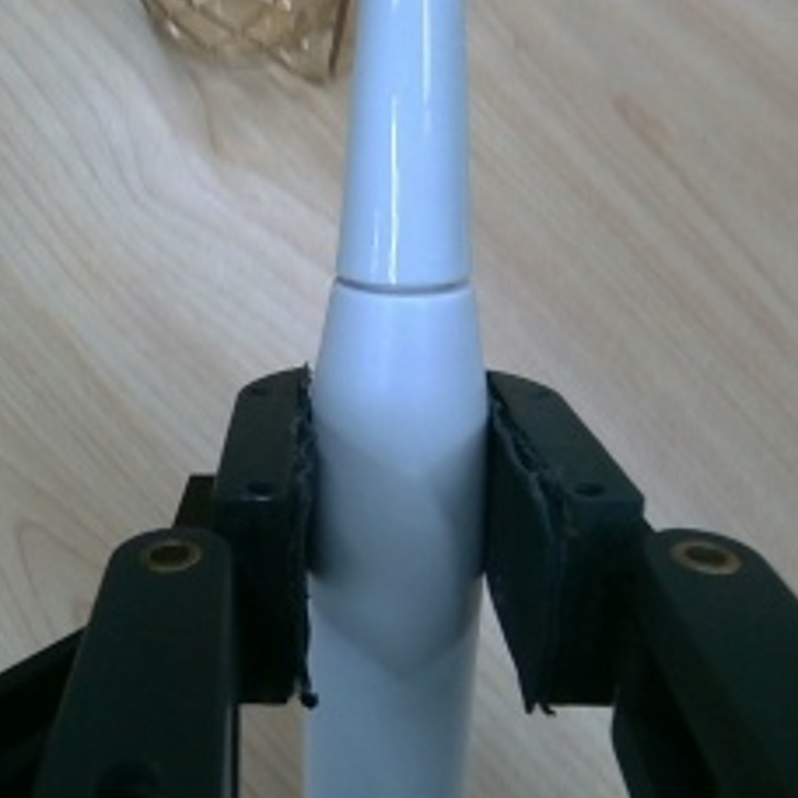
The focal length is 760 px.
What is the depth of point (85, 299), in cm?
23.1
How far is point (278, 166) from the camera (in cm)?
23.8
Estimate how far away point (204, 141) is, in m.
0.240
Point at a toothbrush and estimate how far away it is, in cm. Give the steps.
Position in the image: (397, 376)
Endpoints: (313, 383), (484, 386)
Span in pixels = sqrt((484 - 313)^2 + (386 - 383)^2) = 171 px
Actual span: about 2.1 cm
Depth = focal length * actual span / span in pixels = 760 * 2.1 / 171 = 9.3 cm
